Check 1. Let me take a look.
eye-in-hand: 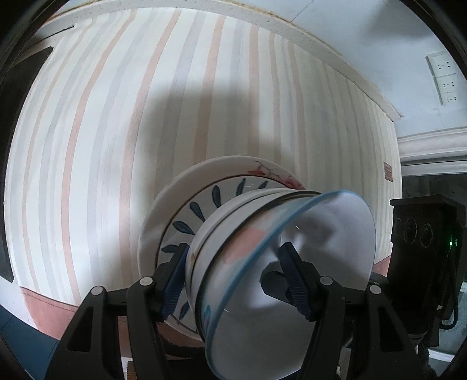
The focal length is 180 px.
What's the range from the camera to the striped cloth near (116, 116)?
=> 15.2 centimeters.
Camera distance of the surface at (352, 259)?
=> 10.0 centimeters.
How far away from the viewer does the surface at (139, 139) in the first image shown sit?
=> 16.3 centimeters.
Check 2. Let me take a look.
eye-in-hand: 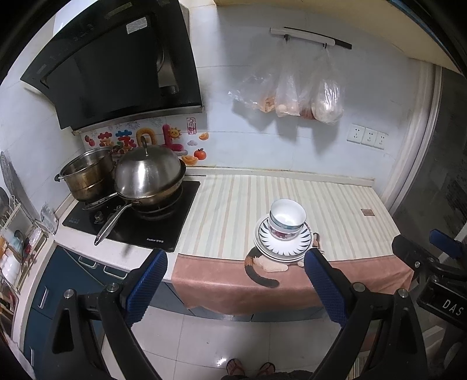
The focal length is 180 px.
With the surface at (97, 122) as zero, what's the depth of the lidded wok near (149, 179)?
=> -8.6 centimeters.
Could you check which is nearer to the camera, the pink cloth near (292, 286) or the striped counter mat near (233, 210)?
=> The pink cloth.
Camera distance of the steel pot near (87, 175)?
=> 55.9 centimeters.
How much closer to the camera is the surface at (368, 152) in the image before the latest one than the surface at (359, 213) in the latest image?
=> 35.5 centimeters.
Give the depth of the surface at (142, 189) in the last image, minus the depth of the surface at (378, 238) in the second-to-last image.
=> 20.5 centimeters.
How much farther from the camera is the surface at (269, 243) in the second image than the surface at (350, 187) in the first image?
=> 26.2 centimeters.
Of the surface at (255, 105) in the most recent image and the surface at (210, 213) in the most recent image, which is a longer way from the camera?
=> The surface at (210, 213) in the most recent image.
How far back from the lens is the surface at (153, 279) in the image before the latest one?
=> 7.4 centimeters.
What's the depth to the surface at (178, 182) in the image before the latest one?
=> 13.4 centimeters.
